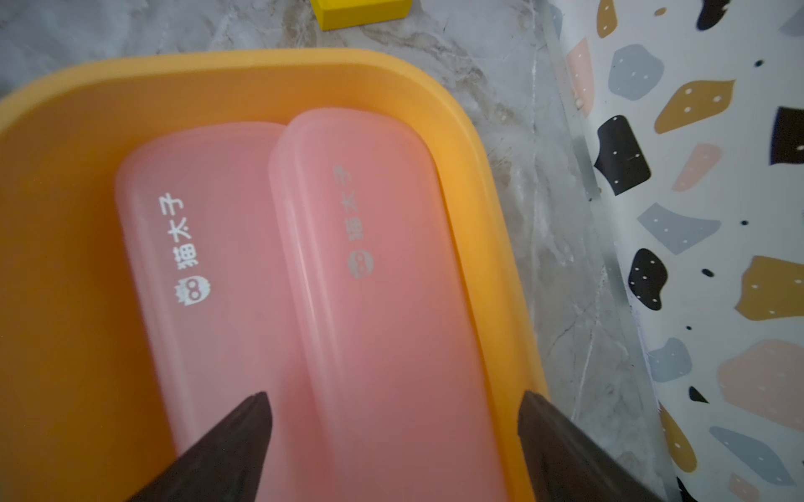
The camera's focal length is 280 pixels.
Relative to my fingers, the orange bin near (269,64) is on my left.
The end-effector-frame vertical offset from the gripper line to the orange bin near (269,64) comes out to 0.10 meters up.
Projected onto the approach axis, the distance from the fingertips to the orange bin near (269,64) comes to 0.05 meters.
